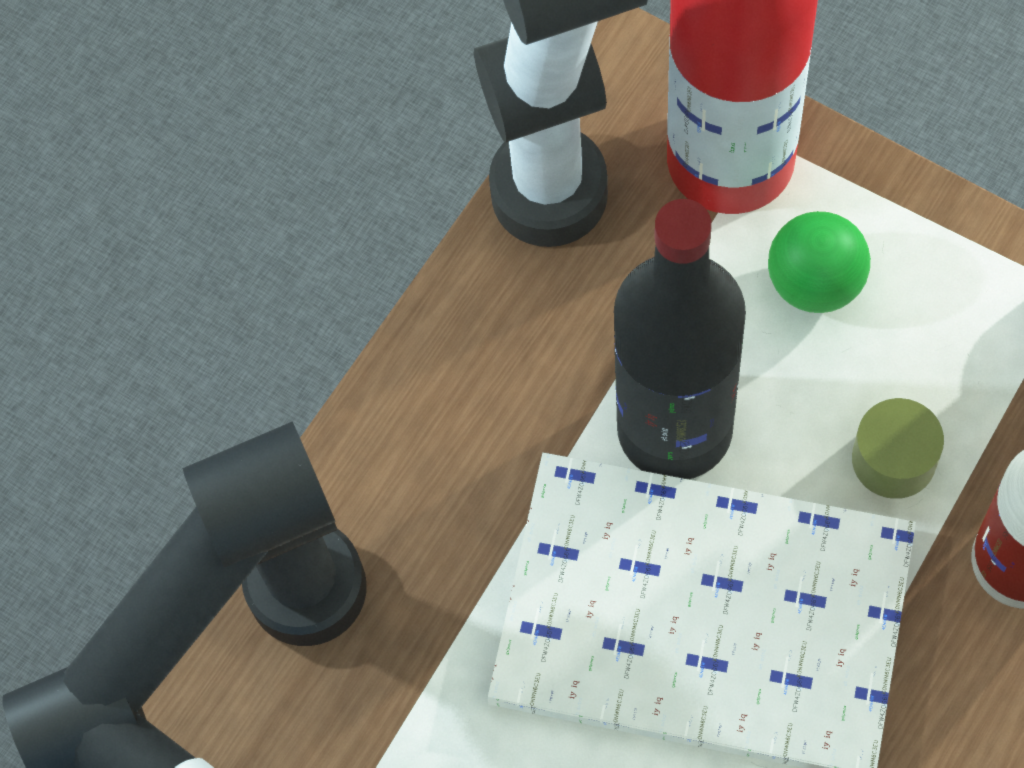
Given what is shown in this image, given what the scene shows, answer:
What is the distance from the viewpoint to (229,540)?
45.08 inches

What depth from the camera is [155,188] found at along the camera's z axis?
225.9cm

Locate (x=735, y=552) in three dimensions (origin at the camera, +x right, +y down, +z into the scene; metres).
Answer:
(0.141, 0.106, 1.399)

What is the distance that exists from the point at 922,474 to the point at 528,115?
1.094 ft

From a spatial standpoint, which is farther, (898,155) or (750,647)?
(898,155)

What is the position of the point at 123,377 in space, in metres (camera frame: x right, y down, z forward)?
(-0.382, -0.006, 2.183)

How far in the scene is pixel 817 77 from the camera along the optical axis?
226.6cm

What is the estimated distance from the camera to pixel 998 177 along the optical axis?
7.260ft

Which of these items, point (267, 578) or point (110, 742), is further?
point (267, 578)

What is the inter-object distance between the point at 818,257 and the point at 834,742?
1.007 feet

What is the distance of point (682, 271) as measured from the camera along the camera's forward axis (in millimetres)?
1193

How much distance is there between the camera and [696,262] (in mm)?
1187

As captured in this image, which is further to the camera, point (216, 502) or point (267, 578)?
point (267, 578)

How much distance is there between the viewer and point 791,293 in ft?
4.713

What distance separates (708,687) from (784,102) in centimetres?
36.6

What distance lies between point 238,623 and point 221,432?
29.68 inches

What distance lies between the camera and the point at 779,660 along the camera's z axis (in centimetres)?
137.2
